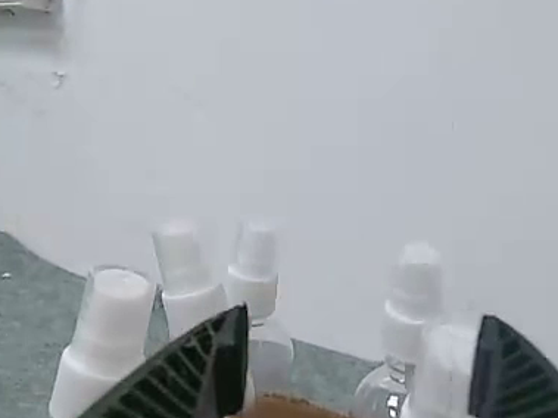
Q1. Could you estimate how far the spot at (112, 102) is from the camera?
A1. 562 mm

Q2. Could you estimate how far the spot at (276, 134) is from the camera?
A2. 488 mm

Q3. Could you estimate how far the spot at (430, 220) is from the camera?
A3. 434 mm

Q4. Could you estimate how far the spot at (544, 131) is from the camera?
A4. 392 mm

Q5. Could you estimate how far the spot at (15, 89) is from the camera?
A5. 617 mm

